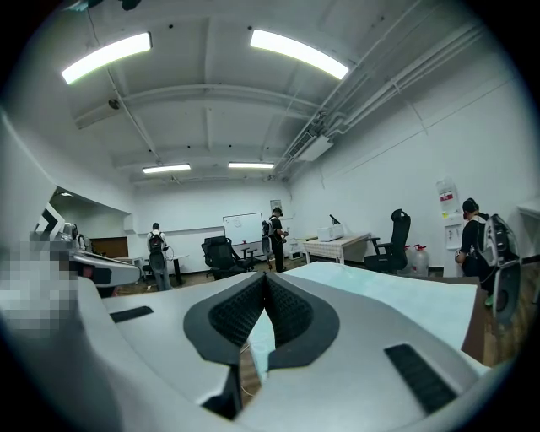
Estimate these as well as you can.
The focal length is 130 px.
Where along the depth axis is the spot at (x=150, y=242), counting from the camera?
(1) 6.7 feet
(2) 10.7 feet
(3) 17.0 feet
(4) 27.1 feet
1
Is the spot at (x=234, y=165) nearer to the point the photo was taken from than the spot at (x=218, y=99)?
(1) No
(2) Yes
1
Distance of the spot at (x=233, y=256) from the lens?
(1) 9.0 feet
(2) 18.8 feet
1
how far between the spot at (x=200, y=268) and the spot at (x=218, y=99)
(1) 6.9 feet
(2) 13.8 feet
2
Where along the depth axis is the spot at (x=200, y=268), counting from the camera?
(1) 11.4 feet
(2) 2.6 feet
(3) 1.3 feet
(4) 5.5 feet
1
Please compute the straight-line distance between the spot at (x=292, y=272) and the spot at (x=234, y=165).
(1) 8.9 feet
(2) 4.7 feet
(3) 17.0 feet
1
